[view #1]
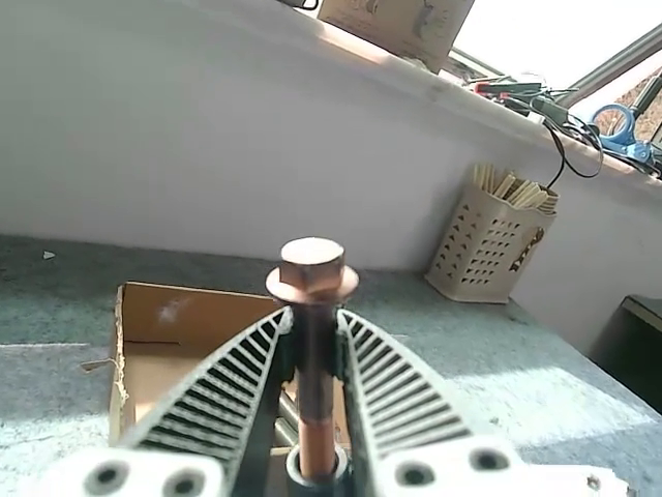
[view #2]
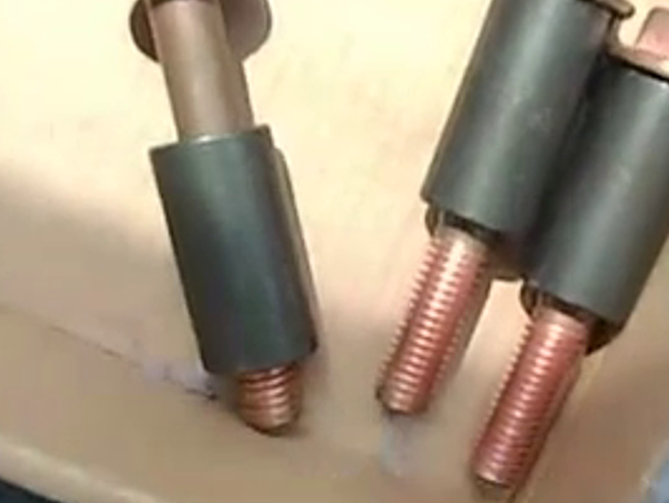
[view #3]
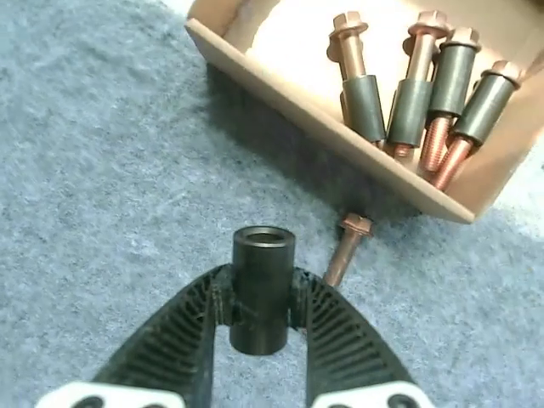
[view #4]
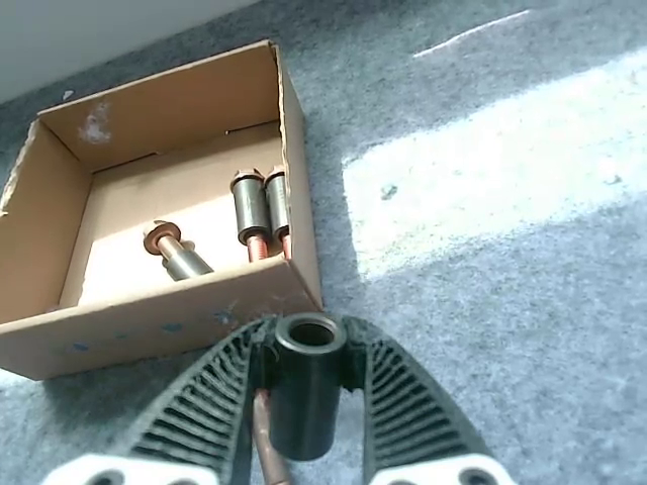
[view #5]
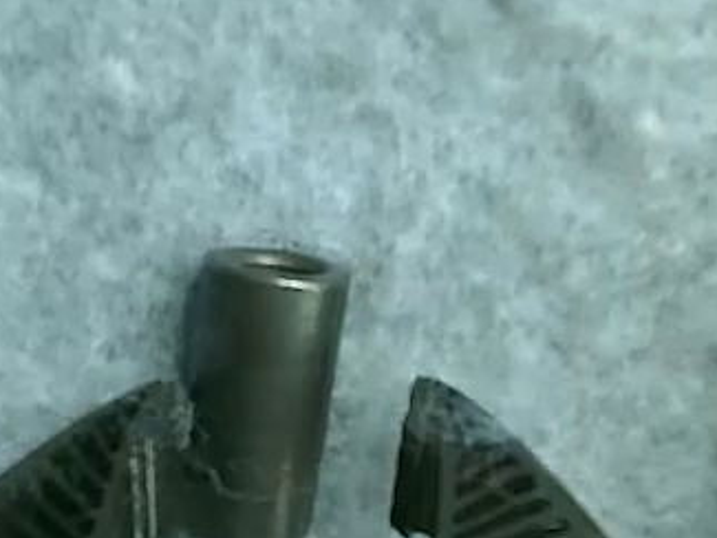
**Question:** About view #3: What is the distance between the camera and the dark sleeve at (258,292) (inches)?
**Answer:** 4 in

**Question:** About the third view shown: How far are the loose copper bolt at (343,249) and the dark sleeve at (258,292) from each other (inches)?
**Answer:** 4 in

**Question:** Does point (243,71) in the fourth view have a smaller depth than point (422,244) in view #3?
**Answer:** no

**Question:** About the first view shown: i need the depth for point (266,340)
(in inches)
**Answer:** 4 in

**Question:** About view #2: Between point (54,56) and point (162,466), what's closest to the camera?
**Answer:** point (162,466)

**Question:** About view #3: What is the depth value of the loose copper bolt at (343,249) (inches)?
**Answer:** 8 in

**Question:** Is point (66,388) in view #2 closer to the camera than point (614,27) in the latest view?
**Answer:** no

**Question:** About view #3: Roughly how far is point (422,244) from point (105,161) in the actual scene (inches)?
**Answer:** 7 in

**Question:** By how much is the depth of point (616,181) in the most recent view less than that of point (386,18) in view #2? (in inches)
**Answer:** 2 in

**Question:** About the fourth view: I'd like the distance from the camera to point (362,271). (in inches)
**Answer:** 9 in

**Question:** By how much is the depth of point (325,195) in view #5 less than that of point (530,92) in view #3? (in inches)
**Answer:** 3 in

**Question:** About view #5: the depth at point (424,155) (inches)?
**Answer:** 5 in

